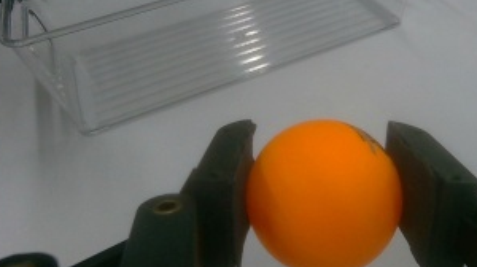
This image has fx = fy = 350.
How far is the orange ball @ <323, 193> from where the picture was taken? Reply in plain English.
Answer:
The distance between the lens and the orange ball @ <323, 193> is 7.5cm.
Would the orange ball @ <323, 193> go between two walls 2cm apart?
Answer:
No
